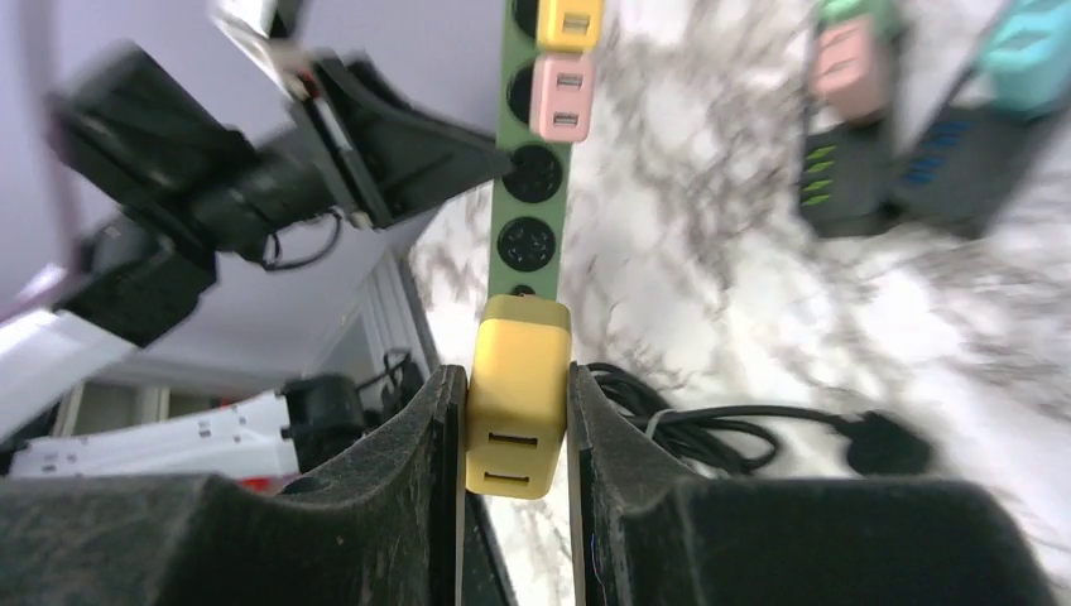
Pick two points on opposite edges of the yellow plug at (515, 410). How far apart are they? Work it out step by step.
True size ≈ 5.3 cm
Opposite edges: (509, 496), (524, 297)
Size in the image = √((524 − 509)² + (496 − 297)²) = 200 px
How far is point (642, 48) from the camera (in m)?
0.517
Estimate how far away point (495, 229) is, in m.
0.344
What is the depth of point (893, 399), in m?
0.303
